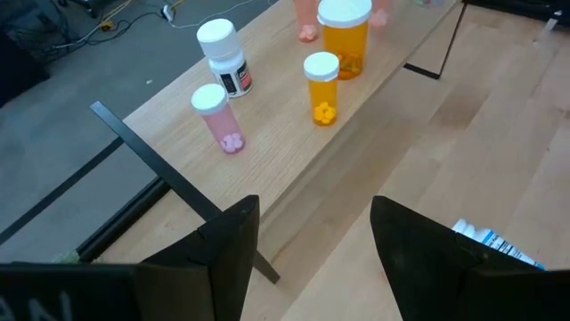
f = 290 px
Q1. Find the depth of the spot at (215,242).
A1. I'd estimate 7.1 cm.

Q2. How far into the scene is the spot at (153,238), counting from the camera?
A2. The camera is 38.8 cm from the spot at (153,238).

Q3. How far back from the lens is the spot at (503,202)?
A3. About 34.5 cm.

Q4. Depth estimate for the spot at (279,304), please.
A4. The spot at (279,304) sits about 32.1 cm away.

